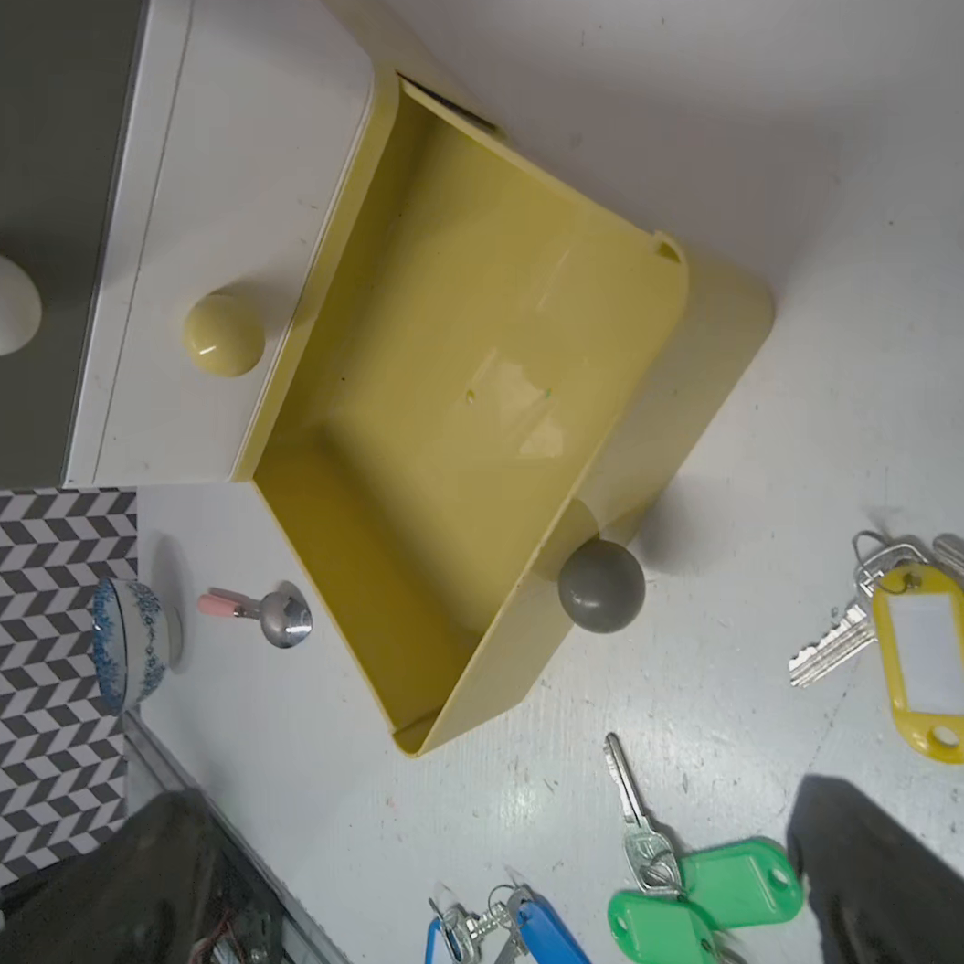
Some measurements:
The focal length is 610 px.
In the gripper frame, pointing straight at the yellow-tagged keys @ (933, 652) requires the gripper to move down.
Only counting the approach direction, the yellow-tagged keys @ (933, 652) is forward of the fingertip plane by 6 centimetres.
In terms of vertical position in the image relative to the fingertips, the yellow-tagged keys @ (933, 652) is further up.
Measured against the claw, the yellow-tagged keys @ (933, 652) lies right.
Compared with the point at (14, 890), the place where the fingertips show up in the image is higher.
